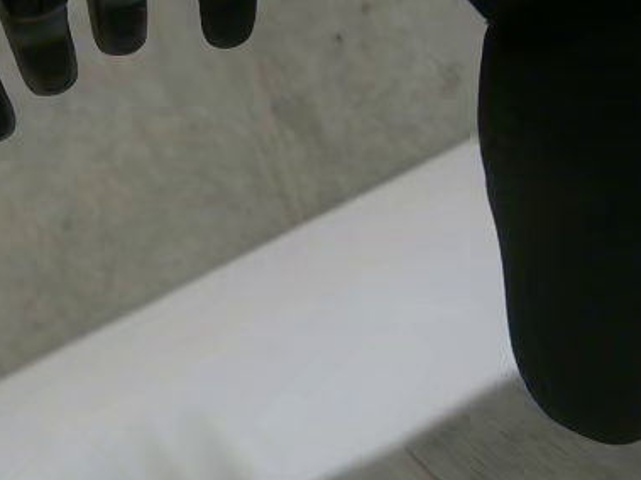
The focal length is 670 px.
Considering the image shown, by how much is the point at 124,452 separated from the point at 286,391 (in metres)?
0.105

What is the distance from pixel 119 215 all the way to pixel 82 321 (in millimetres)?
105

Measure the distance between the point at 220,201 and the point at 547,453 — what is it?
0.424m

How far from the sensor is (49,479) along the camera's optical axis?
0.383m

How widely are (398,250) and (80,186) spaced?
0.281m

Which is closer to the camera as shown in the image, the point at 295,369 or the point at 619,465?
the point at 619,465

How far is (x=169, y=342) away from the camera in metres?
0.516

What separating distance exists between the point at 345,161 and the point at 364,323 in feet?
0.950

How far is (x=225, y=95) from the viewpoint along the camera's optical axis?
0.621m

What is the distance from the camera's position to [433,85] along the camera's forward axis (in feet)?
2.370

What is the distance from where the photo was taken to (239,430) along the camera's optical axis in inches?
14.41

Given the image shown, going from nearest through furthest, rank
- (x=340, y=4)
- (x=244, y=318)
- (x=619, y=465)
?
(x=619, y=465) → (x=244, y=318) → (x=340, y=4)

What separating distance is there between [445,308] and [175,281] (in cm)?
30.1

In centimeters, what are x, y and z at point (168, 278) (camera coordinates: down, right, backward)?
(3.6, -14.6, -62.4)

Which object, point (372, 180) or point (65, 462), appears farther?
point (372, 180)

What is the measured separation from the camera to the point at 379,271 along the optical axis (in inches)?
19.83

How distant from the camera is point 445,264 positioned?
474 millimetres

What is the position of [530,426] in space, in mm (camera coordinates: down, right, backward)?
(83, 92, -297)

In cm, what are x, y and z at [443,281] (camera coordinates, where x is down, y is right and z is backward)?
(2.8, 8.1, -45.3)

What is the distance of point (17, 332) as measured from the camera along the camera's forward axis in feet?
1.863

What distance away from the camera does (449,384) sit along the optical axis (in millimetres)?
344

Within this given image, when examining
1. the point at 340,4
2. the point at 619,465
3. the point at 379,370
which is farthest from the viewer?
the point at 340,4

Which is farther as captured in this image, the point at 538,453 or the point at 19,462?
the point at 19,462
